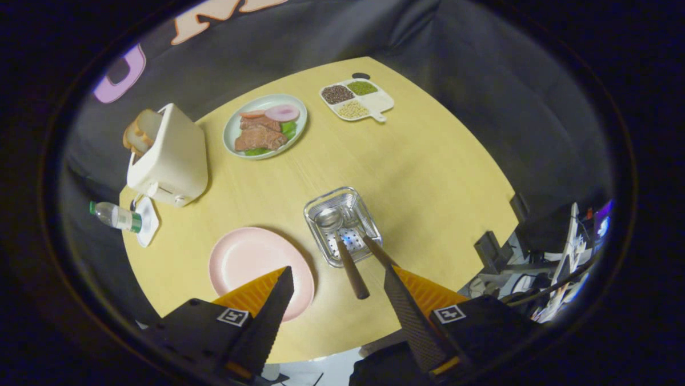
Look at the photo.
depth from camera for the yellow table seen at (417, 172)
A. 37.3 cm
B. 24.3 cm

A.

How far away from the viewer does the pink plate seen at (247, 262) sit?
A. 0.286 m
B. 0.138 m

A.

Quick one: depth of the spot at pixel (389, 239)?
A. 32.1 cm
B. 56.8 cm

A.

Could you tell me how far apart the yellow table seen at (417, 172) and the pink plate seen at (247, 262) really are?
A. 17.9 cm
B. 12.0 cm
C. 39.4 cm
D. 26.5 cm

C.

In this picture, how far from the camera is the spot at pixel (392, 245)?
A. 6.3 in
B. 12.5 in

B.

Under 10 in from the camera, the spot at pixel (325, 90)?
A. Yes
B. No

B.

